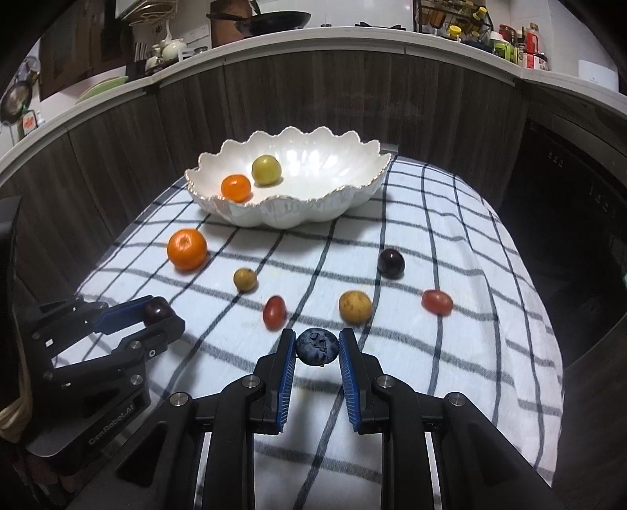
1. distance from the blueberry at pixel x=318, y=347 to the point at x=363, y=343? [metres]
0.081
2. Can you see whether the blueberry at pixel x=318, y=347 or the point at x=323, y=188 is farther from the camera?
point at x=323, y=188
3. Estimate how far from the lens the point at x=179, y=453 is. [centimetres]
4.0
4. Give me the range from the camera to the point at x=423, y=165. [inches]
16.4
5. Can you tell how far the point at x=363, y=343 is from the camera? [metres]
0.178
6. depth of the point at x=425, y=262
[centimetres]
23.5
